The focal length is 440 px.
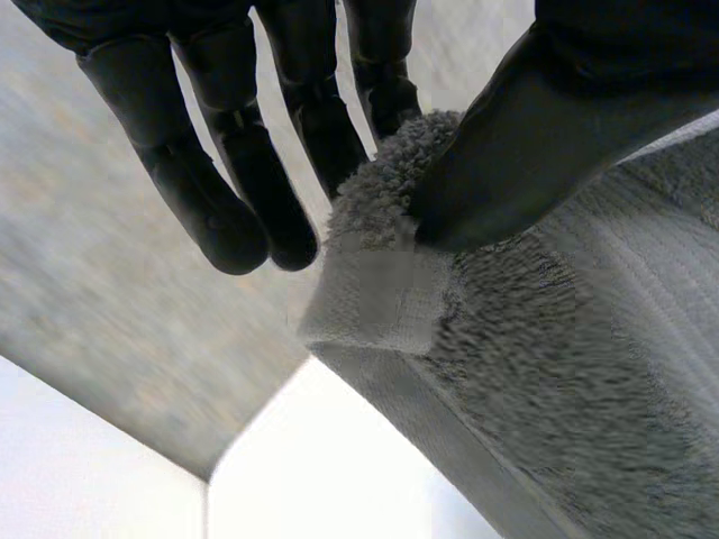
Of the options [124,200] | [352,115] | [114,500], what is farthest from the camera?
[352,115]

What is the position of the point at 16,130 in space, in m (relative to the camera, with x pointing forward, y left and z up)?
(0.499, 0.393, 0.163)

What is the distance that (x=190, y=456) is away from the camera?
628 mm

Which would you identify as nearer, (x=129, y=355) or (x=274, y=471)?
(x=274, y=471)

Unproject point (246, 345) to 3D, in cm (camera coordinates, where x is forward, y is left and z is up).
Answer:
(62.8, 16.2, -10.3)

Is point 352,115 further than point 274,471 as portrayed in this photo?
Yes

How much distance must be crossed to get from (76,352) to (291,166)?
368mm

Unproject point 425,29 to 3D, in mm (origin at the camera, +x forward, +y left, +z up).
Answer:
(630, -93, 351)

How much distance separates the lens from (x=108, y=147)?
53.1 cm

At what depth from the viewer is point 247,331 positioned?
62.6 cm

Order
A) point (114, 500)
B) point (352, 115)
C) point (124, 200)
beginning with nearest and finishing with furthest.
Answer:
point (114, 500) → point (124, 200) → point (352, 115)

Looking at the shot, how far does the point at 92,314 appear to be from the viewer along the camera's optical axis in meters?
0.559

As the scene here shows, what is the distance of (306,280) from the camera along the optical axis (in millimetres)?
641

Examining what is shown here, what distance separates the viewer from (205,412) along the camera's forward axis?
0.627 m

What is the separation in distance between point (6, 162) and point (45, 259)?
0.118 meters

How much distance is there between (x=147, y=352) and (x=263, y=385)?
16.5cm

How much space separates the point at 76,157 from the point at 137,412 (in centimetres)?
33.9

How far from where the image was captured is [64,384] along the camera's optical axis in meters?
0.558

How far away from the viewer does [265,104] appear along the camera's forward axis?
1.898 feet

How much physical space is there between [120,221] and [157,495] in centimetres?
34.0

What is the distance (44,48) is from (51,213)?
186 millimetres

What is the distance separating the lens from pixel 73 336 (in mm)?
556
